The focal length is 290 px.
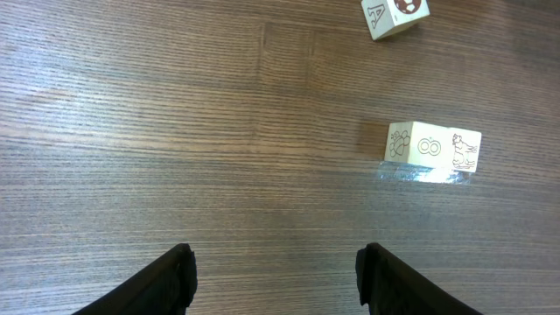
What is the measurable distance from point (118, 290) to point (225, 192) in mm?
138

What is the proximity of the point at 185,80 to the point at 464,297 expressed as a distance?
29.5 cm

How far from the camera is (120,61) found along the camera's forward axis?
182 mm

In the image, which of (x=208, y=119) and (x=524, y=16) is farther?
(x=524, y=16)

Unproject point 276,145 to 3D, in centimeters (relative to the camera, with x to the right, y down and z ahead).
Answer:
(-0.3, -0.9, 20.7)

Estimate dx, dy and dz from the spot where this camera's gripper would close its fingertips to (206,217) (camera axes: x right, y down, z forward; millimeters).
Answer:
(-51, 8, 104)

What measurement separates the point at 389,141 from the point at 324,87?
0.07 m

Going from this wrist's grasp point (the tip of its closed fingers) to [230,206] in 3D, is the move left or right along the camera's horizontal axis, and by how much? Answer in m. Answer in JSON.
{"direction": "left", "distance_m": 0.035}

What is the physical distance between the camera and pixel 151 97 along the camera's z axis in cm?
18.8

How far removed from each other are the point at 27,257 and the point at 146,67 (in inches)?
5.60

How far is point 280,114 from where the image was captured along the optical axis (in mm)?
206

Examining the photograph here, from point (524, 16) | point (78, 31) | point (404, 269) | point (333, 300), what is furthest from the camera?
point (524, 16)

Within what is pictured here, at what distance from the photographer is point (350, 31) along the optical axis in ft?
0.70

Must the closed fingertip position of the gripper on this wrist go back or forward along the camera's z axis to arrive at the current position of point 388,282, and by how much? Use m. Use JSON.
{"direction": "back", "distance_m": 0.019}

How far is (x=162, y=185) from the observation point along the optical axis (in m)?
0.19

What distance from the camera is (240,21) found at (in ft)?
0.65

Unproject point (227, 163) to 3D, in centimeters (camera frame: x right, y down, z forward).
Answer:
(-3.8, 0.3, 20.1)

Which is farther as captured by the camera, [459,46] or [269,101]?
[459,46]

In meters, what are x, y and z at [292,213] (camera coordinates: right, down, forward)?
(0.009, 0.041, 0.213)

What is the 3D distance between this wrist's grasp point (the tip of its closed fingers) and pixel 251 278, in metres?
0.13

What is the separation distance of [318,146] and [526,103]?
20.1 cm

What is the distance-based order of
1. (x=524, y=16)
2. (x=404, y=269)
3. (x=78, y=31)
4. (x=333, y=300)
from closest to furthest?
(x=404, y=269)
(x=78, y=31)
(x=333, y=300)
(x=524, y=16)

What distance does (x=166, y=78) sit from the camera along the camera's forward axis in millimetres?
189

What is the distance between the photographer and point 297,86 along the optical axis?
0.21m

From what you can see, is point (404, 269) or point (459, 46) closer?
point (404, 269)

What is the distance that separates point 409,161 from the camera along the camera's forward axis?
198 mm

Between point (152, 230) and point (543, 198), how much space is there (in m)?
0.34
